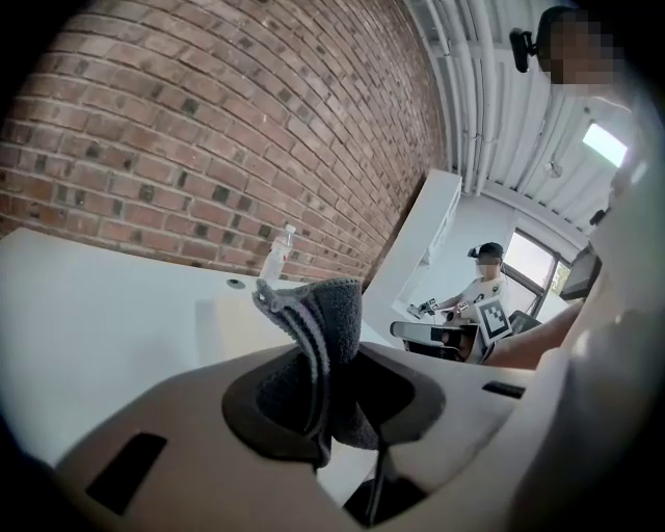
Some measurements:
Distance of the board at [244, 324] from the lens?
13.0 inches.
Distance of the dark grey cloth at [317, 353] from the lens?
3.3 inches.
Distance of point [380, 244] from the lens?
47.2 inches.
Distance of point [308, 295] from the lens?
3.3 inches.
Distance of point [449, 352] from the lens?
8.4 inches.
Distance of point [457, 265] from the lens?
70.3 inches.
